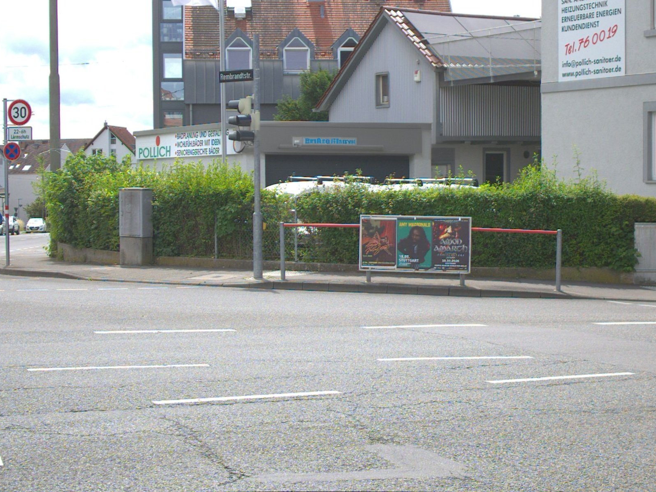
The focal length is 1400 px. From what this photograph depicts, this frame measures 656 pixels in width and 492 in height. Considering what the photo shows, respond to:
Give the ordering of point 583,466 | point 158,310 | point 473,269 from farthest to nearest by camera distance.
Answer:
point 473,269 > point 158,310 > point 583,466

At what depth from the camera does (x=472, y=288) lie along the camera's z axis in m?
22.7

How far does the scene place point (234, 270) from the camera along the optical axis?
1024 inches

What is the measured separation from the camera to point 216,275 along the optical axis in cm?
2539

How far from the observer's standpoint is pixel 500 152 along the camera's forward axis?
39.3 meters

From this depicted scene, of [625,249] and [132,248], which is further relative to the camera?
[132,248]

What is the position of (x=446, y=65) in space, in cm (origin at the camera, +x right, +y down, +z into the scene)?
(309, -467, 3663)

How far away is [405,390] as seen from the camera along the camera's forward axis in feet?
34.5

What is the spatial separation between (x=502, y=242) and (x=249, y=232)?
5260 mm

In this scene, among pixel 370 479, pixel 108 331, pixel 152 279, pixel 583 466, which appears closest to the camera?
pixel 370 479

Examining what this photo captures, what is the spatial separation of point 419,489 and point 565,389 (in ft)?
12.6

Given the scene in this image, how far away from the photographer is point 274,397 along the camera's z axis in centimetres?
1015

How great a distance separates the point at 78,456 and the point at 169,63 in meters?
58.3

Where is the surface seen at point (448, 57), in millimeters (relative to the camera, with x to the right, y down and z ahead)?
(3157, -4922, 36892)

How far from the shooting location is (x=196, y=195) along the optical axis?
2778cm

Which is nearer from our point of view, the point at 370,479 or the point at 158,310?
the point at 370,479

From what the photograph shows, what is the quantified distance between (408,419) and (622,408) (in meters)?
1.76

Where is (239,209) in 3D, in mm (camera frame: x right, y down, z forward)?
(-1689, -692, 26819)

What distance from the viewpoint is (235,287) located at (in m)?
23.4

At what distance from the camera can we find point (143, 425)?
8.79 metres

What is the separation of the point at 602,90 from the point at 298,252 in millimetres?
9383

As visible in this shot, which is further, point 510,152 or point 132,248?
point 510,152

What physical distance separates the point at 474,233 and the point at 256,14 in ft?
135
